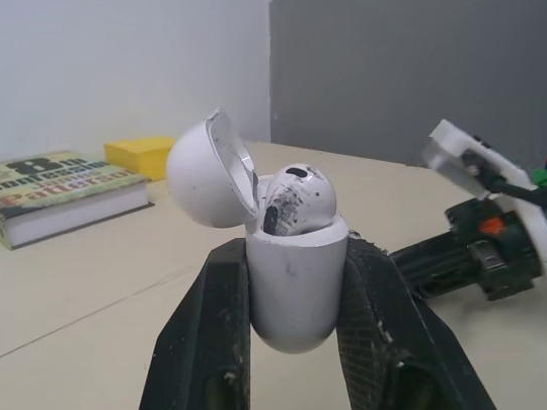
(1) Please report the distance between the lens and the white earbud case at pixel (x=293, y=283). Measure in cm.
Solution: 7.4 centimetres.
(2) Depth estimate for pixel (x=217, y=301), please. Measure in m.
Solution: 0.067 metres.
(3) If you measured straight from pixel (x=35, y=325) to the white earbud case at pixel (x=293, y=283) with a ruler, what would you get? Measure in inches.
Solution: 10.0 inches.
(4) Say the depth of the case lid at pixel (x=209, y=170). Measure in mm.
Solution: 70 millimetres.
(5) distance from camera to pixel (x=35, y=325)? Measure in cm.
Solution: 25.7 centimetres.
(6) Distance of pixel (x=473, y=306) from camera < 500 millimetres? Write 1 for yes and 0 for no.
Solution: 1
